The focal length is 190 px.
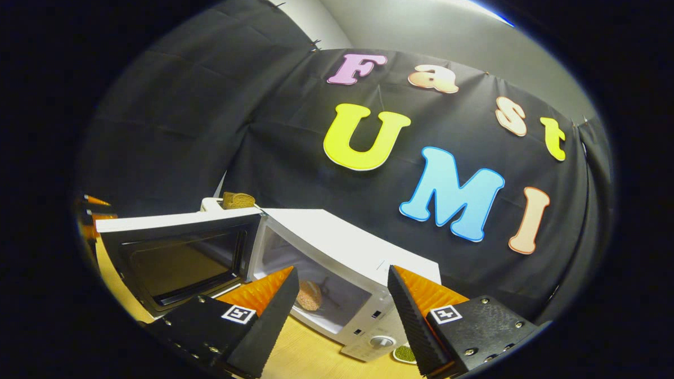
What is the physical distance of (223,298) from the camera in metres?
0.078

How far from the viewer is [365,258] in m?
0.308

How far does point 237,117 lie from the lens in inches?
34.06

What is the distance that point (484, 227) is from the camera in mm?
466

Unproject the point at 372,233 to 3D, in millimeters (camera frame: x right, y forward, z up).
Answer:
(131, 634, -182)

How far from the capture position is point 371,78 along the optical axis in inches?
29.65

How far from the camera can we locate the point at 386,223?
2.032ft

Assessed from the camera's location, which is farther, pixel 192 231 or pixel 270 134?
pixel 270 134

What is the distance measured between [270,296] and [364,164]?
62.7 cm

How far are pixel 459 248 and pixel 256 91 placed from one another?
4.564ft

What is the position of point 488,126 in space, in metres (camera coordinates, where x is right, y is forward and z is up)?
(0.617, 0.503, 0.303)

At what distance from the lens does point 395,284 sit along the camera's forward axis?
0.117 meters

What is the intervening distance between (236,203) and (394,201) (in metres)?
0.530

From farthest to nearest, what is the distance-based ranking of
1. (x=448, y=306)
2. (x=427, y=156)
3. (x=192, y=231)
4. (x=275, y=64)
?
1. (x=275, y=64)
2. (x=427, y=156)
3. (x=192, y=231)
4. (x=448, y=306)

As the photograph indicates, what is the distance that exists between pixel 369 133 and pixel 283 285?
0.706 metres

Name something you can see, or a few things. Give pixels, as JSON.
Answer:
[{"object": "round dial", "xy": [381, 341]}]

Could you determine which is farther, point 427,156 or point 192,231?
point 427,156

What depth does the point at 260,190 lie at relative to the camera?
33.15 inches
